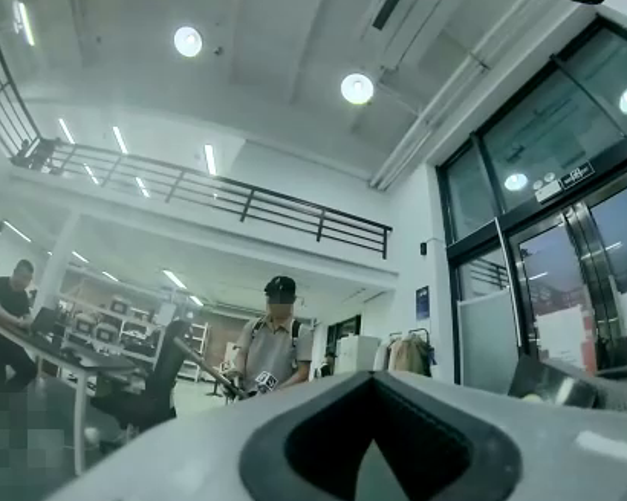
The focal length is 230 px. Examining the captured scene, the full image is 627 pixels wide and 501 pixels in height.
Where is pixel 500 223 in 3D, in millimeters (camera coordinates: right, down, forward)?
(2044, -320, 2005)

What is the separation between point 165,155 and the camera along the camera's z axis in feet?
19.047

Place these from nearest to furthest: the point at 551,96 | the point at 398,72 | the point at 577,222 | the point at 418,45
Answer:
1. the point at 577,222
2. the point at 551,96
3. the point at 418,45
4. the point at 398,72

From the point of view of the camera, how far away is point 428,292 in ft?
8.904

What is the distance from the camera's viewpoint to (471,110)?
8.196 ft

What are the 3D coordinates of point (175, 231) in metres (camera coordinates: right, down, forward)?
(-1.954, -0.270, 3.150)

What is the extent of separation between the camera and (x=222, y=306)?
269.61 inches

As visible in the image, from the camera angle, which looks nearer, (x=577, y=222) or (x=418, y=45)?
(x=577, y=222)

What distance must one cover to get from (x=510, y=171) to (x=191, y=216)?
4270mm

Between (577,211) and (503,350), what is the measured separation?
1553 millimetres

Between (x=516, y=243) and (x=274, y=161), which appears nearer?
(x=516, y=243)

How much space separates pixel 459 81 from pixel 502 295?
9.951ft

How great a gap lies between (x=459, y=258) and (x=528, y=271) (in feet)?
3.358

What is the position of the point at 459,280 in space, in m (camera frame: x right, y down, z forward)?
(1.912, 0.399, 2.625)

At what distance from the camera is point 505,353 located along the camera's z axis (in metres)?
1.663

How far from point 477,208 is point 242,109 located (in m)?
4.682

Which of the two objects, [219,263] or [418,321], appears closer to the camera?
[418,321]

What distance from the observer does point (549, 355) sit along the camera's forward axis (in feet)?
3.930

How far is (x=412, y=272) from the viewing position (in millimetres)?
3205

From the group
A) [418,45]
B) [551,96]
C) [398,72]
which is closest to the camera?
[551,96]

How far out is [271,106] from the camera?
4497mm

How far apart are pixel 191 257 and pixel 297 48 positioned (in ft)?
13.092

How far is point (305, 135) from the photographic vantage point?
447.7cm
